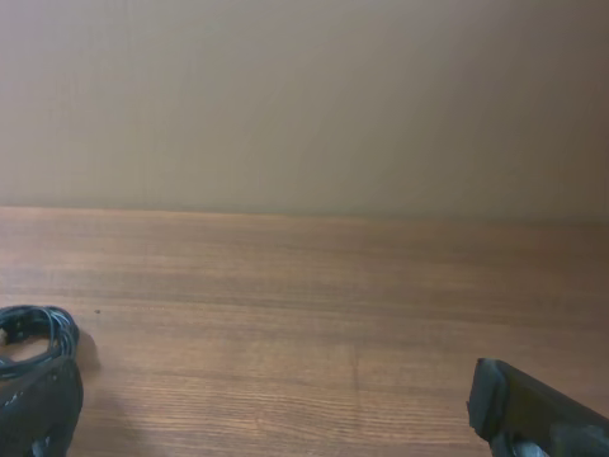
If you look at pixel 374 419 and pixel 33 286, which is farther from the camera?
pixel 33 286

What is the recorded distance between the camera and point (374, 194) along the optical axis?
63.0 centimetres

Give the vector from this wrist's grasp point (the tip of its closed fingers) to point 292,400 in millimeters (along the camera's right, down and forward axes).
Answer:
(-4, 97, 221)

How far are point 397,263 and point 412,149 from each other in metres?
0.185

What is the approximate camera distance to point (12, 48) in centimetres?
53.0

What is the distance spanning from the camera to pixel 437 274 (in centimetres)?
49.0

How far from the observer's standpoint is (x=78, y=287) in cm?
43.3

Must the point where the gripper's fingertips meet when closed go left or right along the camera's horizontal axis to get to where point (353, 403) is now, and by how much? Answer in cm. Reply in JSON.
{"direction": "right", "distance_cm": 4.2}

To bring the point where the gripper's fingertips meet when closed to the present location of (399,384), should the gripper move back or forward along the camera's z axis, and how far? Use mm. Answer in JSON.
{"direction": "forward", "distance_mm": 241}

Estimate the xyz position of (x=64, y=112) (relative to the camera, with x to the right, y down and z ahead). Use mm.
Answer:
(-345, -167, 569)

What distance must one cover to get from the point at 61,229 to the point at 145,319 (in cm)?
26.2

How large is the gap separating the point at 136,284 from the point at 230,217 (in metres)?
0.200

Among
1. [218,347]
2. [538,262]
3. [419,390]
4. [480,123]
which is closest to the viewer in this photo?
[419,390]

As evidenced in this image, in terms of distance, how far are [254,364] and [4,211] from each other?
50.7 centimetres

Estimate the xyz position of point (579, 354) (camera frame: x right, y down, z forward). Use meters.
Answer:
(0.245, 0.113, 0.377)

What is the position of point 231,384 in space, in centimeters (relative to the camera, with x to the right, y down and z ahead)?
(-5.9, 12.4, 32.6)

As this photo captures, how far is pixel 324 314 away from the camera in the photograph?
0.414 meters

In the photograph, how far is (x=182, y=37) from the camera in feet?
1.736

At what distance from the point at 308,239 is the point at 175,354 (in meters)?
0.255

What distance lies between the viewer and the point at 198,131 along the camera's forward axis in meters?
0.584

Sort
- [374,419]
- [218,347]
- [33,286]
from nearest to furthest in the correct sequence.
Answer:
[374,419], [218,347], [33,286]

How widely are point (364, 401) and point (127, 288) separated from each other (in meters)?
0.275

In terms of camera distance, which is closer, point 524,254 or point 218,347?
point 218,347

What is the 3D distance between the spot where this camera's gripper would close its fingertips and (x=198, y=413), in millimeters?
240

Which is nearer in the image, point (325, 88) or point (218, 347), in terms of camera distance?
point (218, 347)

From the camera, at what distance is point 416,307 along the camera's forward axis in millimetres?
431

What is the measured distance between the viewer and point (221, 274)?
1.539ft
